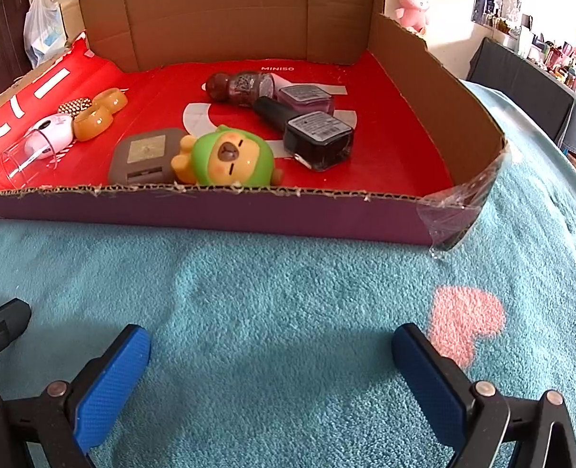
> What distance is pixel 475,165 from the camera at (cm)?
Approx. 10.6 centimeters.
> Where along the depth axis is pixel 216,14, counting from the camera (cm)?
Approx. 24.9 centimeters.
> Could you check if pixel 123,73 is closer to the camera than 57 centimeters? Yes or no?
Yes.
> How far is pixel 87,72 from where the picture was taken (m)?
Approx. 0.250 meters.
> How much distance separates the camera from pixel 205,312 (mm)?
Approx. 114 millimeters.
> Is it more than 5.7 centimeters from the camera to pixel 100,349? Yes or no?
Yes.
